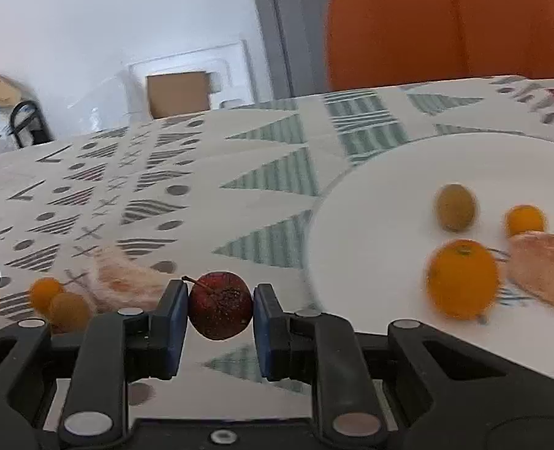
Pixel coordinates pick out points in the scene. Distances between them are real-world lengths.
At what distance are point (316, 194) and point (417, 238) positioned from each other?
90 millimetres

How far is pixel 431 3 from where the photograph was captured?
645mm

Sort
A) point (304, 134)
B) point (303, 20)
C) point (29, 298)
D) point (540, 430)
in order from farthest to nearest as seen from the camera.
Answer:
point (303, 20), point (304, 134), point (29, 298), point (540, 430)

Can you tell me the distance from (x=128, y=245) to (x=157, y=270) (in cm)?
4.2

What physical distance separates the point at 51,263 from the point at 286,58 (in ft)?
4.827

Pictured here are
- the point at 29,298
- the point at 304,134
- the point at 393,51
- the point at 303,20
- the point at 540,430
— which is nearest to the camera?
the point at 540,430

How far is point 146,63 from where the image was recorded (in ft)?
5.330

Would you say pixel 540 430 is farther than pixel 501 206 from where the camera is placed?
No

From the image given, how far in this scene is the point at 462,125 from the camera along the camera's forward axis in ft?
1.222

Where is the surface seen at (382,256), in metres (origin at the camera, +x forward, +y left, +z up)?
(0.249, -0.059, -0.018)

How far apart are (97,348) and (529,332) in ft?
0.648

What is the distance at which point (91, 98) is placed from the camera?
5.033ft

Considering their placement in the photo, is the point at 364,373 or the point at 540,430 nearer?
the point at 540,430

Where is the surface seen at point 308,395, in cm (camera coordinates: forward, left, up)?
(19.7, -1.6, -7.7)

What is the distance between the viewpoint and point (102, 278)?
0.261 m

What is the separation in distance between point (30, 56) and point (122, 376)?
1960 millimetres

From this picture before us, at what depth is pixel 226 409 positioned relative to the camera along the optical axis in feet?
0.649

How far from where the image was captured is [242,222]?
1.026 ft

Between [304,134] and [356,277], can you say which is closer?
[356,277]

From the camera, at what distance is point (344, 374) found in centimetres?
7.5

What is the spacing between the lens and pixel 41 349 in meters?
0.079

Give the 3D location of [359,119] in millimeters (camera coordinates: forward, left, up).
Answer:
(416, -78, 97)

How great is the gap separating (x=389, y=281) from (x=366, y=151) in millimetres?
151
